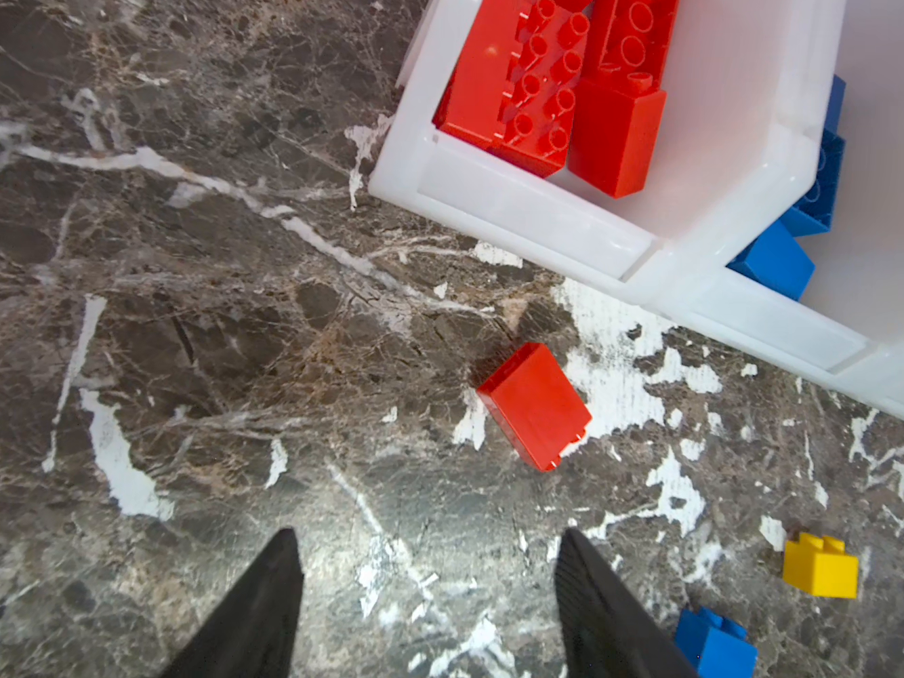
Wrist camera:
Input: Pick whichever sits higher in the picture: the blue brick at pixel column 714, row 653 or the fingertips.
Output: The fingertips are higher in the picture.
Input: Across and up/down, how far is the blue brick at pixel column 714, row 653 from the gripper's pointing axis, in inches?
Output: Move 5.2 in to the right and 5.5 in down.
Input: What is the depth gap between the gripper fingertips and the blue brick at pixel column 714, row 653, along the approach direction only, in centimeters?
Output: Around 5.4 cm forward.
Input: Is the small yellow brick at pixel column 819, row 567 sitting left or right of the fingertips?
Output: right
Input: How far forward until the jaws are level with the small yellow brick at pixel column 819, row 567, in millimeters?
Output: Around 83 mm to go.
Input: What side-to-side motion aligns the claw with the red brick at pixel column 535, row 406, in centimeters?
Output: Maybe 4.6 cm to the right.
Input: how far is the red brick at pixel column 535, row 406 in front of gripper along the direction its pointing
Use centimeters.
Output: Approx. 8.6 cm.
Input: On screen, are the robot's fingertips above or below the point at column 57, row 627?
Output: In the photo, the robot's fingertips are above the point at column 57, row 627.
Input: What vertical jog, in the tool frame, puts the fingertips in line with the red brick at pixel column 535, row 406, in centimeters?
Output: In the gripper frame, the vertical correction needed to align with the red brick at pixel column 535, row 406 is 3.5 cm down.
